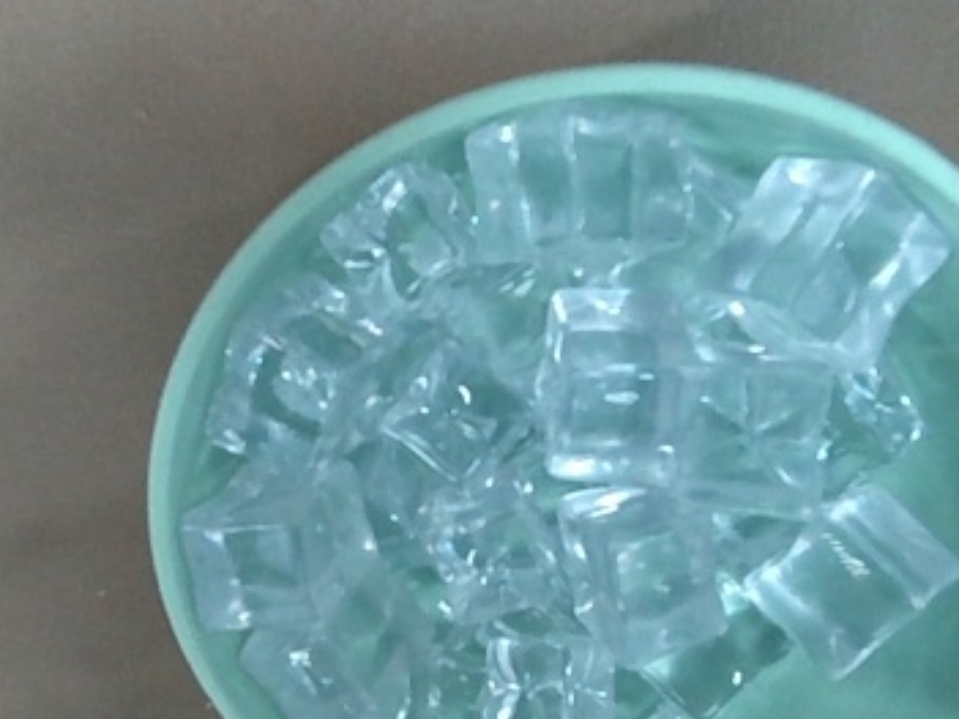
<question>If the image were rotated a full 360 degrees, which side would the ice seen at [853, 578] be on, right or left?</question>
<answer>Right.</answer>
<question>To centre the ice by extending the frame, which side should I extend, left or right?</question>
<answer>Right.</answer>
